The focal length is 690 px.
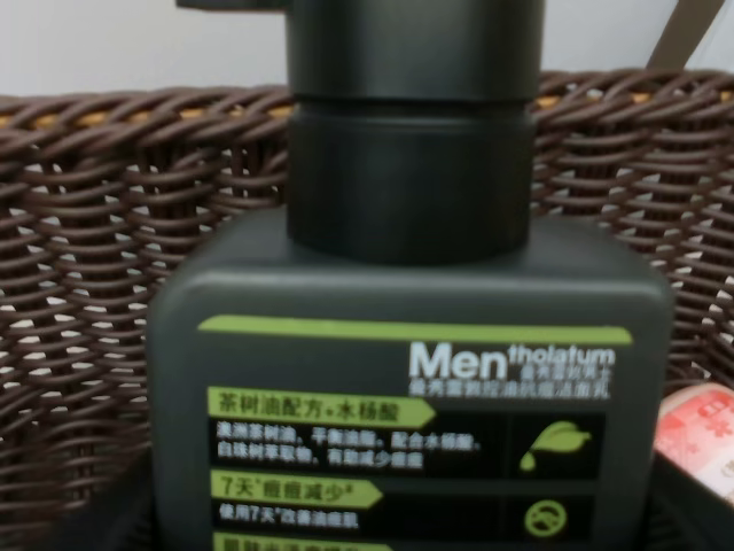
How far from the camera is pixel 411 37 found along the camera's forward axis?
0.231 ft

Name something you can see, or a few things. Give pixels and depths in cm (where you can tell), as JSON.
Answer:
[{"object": "pink white-capped bottle", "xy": [700, 441]}, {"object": "dark green flask", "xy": [407, 380], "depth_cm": 7.2}]

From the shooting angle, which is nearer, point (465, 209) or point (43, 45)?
point (465, 209)

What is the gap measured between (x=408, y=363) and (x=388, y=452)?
0.01 meters

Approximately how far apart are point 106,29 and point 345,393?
11.66 inches

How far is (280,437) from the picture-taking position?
75mm

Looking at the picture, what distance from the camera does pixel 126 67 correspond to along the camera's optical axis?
0.33 meters

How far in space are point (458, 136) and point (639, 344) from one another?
2.8cm

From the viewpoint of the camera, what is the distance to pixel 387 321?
2.78 inches

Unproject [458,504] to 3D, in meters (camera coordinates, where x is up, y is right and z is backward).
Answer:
(-0.025, 0.009, -0.077)

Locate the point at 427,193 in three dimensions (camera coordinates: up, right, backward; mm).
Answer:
(9, 6, -72)

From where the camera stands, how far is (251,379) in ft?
0.24

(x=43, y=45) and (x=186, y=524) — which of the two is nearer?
(x=186, y=524)

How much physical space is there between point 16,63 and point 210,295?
29.8cm

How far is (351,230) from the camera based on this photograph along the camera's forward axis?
0.07 m

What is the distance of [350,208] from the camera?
0.07 m

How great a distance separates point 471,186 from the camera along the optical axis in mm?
74
